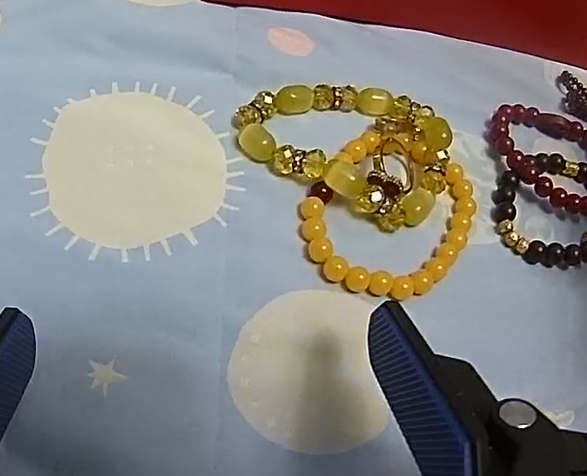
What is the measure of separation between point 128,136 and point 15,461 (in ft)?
0.358

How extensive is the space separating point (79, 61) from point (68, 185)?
55mm

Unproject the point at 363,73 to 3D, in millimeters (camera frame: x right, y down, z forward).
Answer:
(29, -65, 203)

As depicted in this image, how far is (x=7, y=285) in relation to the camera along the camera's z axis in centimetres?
13.5

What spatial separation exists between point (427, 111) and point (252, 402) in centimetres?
12.3

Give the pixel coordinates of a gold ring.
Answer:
(377, 185)

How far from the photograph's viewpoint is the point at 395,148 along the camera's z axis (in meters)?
0.183

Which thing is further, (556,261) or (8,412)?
(556,261)

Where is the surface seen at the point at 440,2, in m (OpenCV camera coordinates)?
(0.068, -0.099, 0.209)

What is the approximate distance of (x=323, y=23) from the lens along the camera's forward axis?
0.213 metres

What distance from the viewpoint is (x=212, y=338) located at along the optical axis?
0.143m

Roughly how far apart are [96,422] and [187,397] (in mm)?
25

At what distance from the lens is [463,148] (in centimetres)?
19.8

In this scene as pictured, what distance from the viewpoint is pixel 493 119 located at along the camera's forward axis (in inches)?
8.05

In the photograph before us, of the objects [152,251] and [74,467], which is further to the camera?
[152,251]

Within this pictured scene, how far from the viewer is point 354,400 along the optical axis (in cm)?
14.3

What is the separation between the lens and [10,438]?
116mm

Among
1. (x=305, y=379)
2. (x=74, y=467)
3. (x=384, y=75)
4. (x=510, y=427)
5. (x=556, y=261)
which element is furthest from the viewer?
(x=384, y=75)
